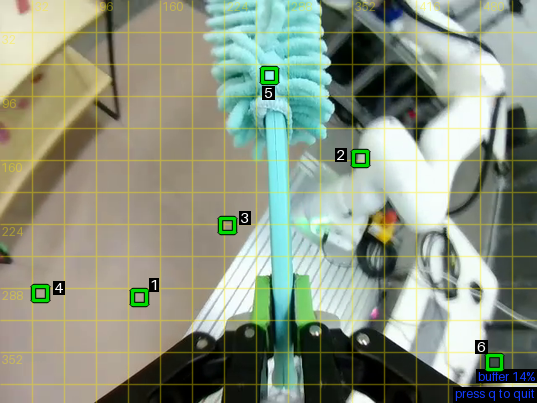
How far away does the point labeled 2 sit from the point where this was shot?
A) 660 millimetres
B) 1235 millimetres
A
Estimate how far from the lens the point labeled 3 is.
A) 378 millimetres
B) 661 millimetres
B
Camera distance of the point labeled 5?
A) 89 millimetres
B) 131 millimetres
B
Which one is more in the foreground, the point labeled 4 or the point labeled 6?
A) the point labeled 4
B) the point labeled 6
A
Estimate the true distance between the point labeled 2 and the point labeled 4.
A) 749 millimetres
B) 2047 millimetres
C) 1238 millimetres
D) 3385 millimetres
A
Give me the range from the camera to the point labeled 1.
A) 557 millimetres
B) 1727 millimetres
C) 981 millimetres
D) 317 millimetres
A
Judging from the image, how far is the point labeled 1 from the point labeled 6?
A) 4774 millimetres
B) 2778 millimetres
B
